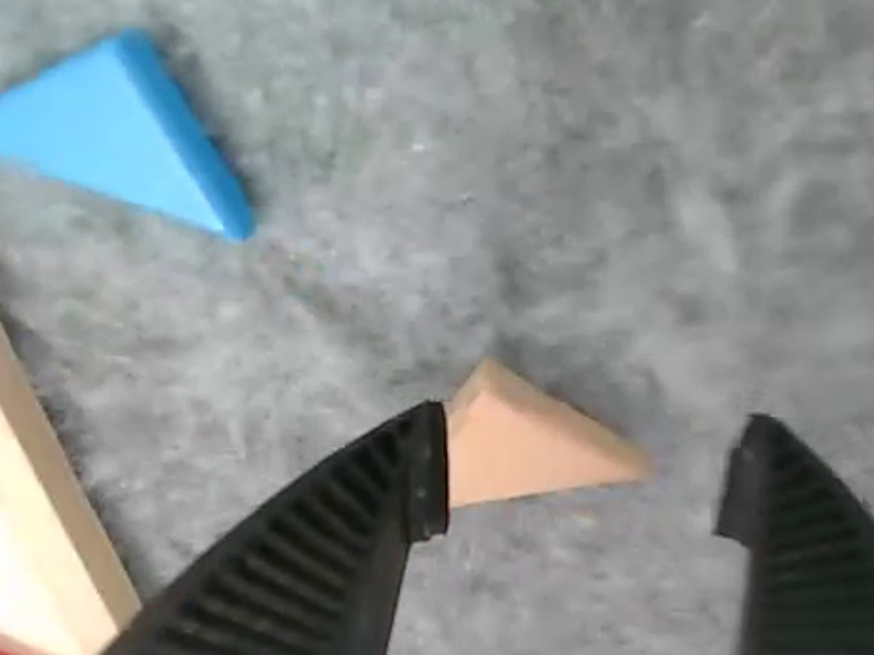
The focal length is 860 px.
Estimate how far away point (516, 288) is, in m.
0.14
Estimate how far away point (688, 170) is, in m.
0.14
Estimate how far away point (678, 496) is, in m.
0.16
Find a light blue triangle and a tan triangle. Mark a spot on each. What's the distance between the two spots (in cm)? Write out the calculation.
Light blue triangle: at (101, 122), depth ≈ 12.7 cm
Tan triangle: at (520, 442), depth ≈ 14.3 cm
Difference across the image ≈ 8.0 cm
Depth difference = 14.3 − 12.7 = 1.6 cm
Total distance = √(difference across the image² + depth difference²) = √(8.0² + 1.6²) = 8.2 cm
